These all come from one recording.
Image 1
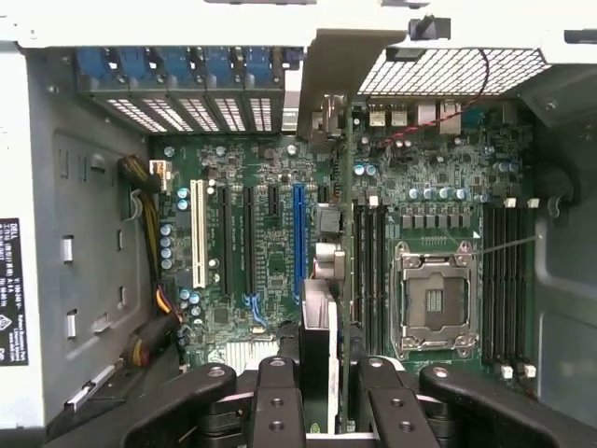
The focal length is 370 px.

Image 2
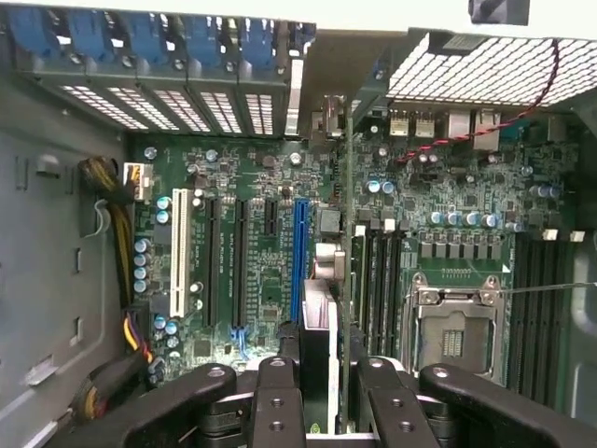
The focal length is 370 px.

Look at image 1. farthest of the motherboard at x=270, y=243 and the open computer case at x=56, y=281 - The motherboard
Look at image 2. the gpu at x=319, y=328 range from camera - 11.9 cm
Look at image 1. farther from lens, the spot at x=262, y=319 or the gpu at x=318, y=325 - The spot at x=262, y=319
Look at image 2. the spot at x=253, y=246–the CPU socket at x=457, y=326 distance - 15.9 cm
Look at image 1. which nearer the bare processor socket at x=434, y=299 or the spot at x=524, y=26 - The spot at x=524, y=26
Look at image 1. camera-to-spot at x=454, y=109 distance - 28.1 cm
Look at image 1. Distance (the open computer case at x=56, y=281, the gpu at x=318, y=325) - 13.1 cm
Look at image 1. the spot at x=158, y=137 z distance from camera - 29.8 cm
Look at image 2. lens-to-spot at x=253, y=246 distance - 25.7 cm
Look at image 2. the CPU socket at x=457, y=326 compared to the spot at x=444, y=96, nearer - The spot at x=444, y=96
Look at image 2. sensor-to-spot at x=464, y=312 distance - 26.3 cm
